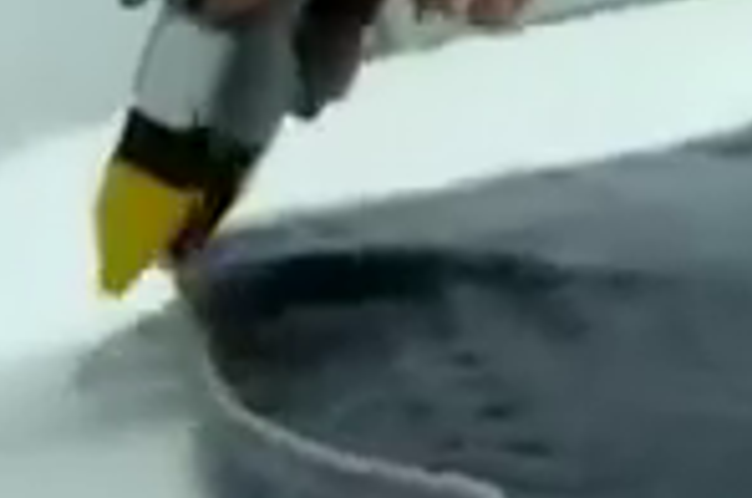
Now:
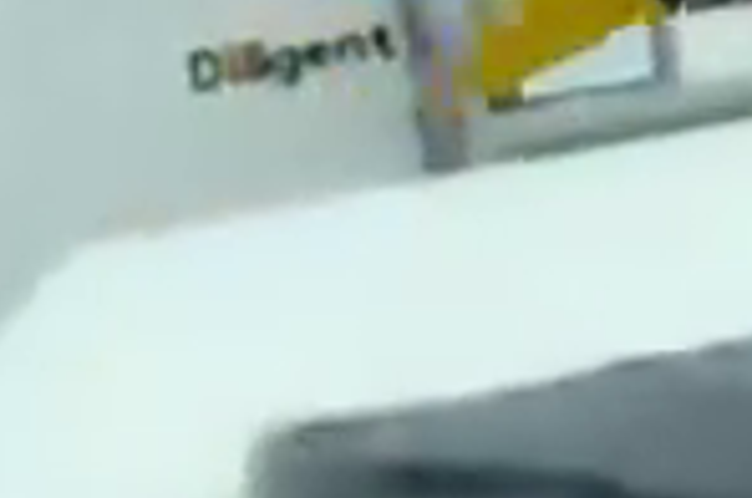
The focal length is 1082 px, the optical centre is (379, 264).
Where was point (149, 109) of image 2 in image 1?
[75, 26]
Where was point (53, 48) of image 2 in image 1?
out of view
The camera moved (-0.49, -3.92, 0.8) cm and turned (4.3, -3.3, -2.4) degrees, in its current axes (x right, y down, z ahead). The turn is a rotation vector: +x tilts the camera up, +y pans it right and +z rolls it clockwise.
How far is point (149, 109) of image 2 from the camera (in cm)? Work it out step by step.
Match in image 1: (75, 26)
Lens distortion: too large to triangulate
Estimated depth ≈ 272.0 cm
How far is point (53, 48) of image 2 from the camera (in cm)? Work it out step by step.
Match in image 1: out of view, so can't triangulate
Estimated depth ≈ 264.3 cm
